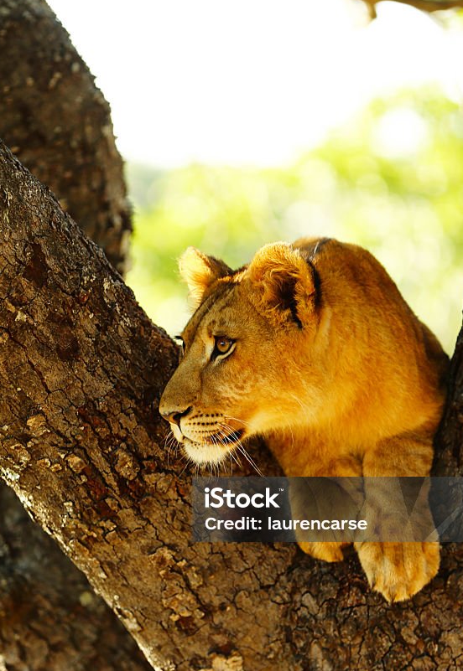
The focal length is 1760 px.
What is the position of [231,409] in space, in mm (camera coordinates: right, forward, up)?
(-2, 6297, -265)

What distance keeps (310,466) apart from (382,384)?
0.41 m

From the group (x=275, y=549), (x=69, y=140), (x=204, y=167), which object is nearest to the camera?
(x=275, y=549)

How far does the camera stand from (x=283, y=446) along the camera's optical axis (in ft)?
22.0

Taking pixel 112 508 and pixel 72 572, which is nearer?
pixel 112 508

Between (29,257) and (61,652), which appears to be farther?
(61,652)

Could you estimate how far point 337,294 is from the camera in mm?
6572

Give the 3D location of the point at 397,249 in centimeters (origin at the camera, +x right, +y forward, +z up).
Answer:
(218, 2304, 113)

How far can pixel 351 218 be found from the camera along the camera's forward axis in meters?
23.4

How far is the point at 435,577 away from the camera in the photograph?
18.9ft

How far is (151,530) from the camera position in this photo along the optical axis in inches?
215

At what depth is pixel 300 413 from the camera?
6.59m

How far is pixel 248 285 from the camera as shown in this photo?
659 centimetres

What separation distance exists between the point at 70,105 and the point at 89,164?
31 cm

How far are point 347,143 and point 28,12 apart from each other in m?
15.1

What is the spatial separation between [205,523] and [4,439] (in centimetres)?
81

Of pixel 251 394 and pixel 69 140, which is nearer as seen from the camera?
pixel 251 394

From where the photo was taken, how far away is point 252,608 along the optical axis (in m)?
5.72

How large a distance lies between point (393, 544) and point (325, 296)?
1.13 meters

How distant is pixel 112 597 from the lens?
561 cm

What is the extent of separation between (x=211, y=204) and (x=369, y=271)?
16.4 metres

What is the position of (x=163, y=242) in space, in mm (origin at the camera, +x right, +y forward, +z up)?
(-843, 21967, 1163)

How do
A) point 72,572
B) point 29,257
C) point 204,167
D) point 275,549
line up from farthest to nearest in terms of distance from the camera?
point 204,167 > point 72,572 > point 275,549 > point 29,257
